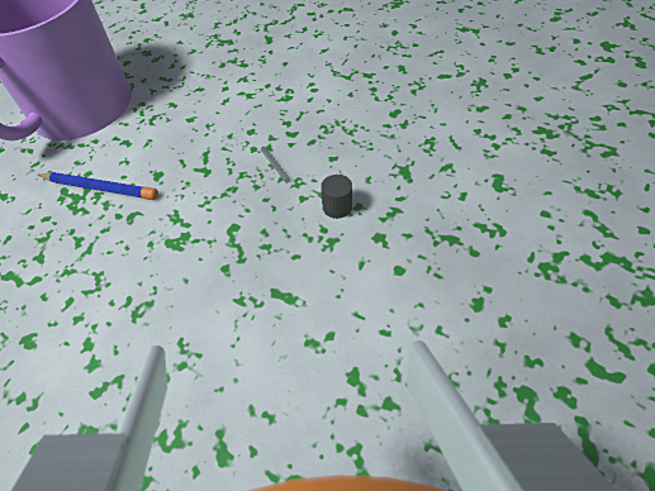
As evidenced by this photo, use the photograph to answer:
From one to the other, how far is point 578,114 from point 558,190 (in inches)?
2.71

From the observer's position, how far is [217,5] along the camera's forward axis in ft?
1.40

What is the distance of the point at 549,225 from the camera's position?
267 millimetres

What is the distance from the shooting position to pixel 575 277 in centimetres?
24.8

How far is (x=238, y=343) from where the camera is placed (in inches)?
9.07

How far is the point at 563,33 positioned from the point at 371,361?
0.973 ft

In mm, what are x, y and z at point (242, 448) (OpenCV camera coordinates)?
(-38, 88, 203)

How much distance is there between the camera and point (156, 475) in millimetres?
196

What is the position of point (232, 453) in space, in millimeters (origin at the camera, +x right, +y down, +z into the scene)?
(-42, 90, 201)

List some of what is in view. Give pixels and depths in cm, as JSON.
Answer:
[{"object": "cap", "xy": [336, 196], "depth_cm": 25.9}, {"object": "pencil", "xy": [101, 185], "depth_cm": 28.8}, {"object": "mug", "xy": [46, 58], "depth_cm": 27.6}]

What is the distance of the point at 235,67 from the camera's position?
1.205 ft

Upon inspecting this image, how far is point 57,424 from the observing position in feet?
0.68

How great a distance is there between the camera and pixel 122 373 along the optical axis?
22.2cm

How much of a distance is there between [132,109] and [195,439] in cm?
25.5

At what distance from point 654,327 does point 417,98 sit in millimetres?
191
